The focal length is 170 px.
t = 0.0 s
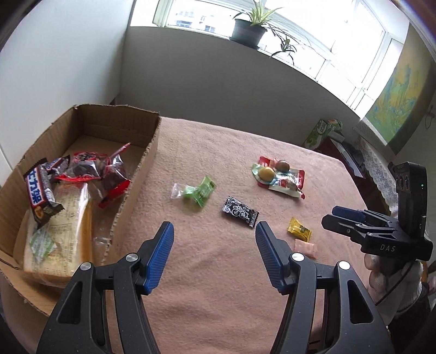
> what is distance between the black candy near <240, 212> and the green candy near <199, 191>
They're about 2.4 inches apart.
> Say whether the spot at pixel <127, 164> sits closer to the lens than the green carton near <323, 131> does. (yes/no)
Yes.
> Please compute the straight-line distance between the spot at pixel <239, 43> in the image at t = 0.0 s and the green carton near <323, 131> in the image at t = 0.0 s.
My estimate is 27.4 inches.
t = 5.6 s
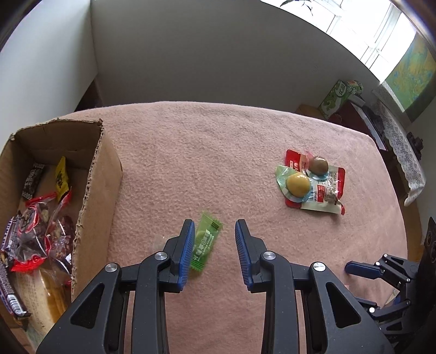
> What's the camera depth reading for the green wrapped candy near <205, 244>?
Approximately 5.1 inches.
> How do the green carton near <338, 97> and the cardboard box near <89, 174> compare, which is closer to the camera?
I'd say the cardboard box.
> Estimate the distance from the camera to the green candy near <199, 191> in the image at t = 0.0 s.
Around 8.5 inches.
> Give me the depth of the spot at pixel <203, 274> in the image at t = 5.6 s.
4.9 inches from the camera.
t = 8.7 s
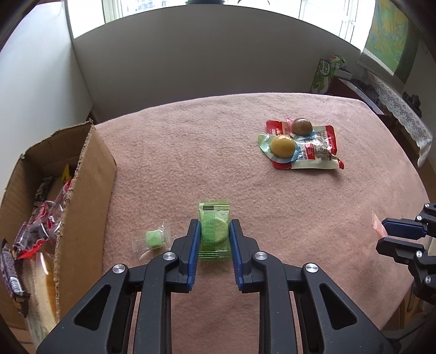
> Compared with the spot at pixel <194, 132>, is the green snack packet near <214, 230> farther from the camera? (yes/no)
No.
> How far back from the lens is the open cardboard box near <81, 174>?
Around 3.7 inches.
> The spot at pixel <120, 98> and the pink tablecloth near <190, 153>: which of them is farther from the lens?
It's the spot at pixel <120, 98>.
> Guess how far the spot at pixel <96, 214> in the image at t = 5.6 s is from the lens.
3.5 inches or so.
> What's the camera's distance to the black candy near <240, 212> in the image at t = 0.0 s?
Maybe 8.6 inches.
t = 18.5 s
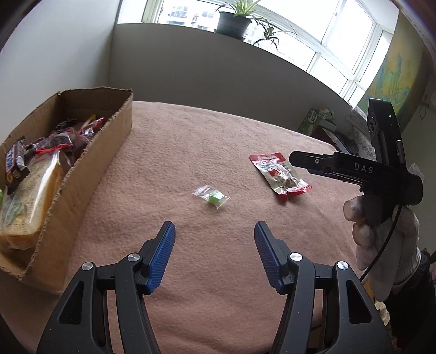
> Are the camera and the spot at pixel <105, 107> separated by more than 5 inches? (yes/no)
Yes.
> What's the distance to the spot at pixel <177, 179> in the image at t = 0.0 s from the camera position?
Close to 9.1 inches.
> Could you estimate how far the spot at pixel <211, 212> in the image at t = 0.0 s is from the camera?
Around 8.4 inches.
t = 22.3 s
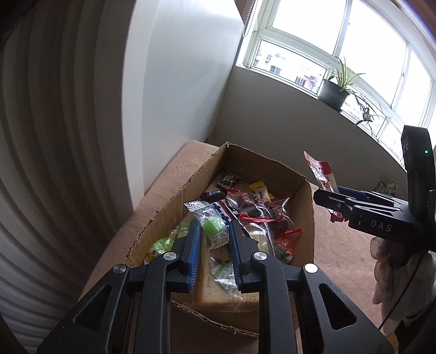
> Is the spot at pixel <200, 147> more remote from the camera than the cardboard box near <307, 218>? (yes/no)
Yes.
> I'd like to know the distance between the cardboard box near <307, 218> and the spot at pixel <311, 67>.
59.0 inches
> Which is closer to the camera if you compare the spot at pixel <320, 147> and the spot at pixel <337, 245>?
I'd say the spot at pixel <337, 245>.
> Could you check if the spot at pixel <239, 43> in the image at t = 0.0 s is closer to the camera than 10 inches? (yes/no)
No.
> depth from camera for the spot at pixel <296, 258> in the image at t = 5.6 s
I'd estimate 5.7 inches.
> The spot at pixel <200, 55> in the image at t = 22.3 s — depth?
About 10.1 inches from the camera.
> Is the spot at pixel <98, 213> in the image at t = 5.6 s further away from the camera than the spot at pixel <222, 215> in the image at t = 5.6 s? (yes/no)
No.
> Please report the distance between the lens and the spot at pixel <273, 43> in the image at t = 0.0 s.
Looks like 40.8 inches.
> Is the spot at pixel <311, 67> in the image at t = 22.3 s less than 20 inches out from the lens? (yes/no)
No.
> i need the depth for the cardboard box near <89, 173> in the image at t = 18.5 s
Around 5.1 inches.
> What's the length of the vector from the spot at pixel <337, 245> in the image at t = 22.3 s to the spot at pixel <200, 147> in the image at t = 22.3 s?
Close to 14.6 inches.
